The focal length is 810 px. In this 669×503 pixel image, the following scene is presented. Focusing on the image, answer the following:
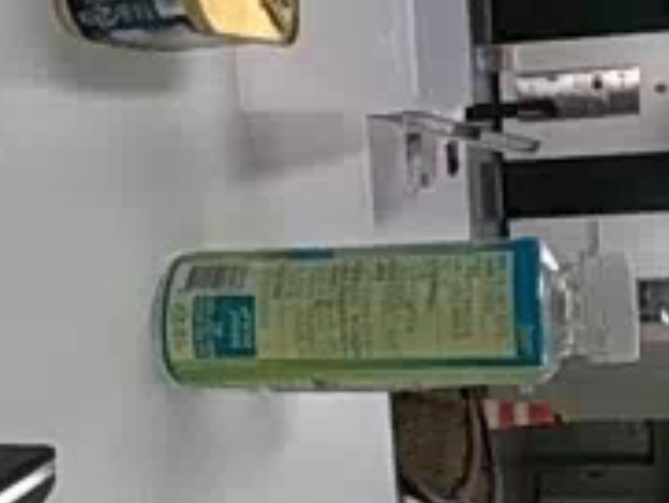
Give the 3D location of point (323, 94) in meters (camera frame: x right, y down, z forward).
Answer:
(-0.005, -0.077, 0.388)

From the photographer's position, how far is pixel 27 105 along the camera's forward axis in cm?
24.7

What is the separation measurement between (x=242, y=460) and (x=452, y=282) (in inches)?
6.33

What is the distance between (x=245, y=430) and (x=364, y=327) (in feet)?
0.42

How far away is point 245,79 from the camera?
15.55 inches

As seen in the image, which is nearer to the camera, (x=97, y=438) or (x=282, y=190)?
(x=97, y=438)

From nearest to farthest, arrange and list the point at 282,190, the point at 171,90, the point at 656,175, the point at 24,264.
the point at 24,264 < the point at 171,90 < the point at 282,190 < the point at 656,175

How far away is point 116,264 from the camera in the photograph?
11.48 inches

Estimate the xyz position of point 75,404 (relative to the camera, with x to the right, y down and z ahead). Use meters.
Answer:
(-0.080, 0.047, 0.268)

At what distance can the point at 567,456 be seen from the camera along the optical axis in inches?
248.53

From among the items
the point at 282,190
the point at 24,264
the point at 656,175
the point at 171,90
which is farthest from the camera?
the point at 656,175

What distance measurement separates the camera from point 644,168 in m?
6.08

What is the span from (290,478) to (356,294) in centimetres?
19.3

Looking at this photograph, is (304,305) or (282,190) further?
(282,190)

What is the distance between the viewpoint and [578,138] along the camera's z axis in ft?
20.22

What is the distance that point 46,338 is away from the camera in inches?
10.03

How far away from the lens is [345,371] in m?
0.30

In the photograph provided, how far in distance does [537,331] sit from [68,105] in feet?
0.56

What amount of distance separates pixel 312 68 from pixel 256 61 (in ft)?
0.09

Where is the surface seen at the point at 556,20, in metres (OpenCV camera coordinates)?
(1.649, -1.718, 5.697)

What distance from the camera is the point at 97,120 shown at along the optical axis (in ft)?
0.92

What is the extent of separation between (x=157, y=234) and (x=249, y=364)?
0.06 m
